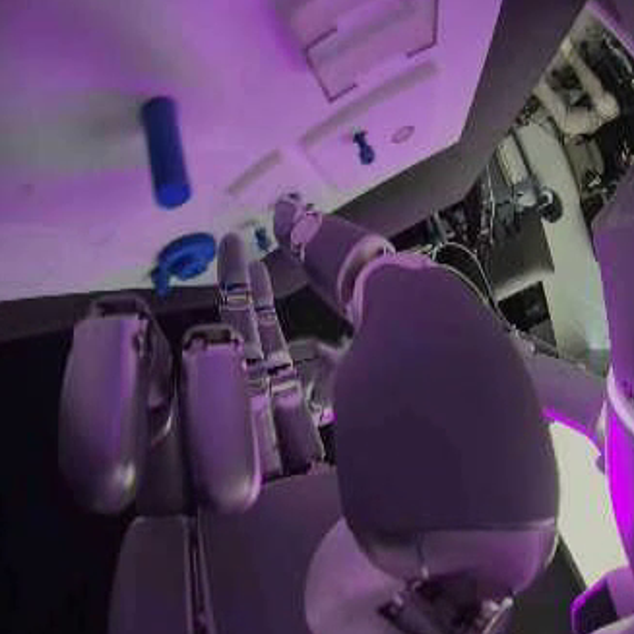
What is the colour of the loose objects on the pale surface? Blue
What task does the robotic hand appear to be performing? Reaching for a small object
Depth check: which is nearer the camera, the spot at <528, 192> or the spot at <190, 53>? The spot at <190, 53> is closer.
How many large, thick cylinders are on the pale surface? One
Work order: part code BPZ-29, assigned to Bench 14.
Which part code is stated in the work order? BPZ-29
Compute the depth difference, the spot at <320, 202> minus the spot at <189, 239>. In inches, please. About 2.5 inches.
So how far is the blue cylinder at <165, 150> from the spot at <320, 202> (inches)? I'd say 8.5 inches.
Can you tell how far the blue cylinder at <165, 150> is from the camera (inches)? Estimated at 3.4 inches.
